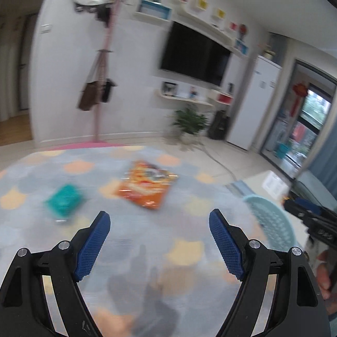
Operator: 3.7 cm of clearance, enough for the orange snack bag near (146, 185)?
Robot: no
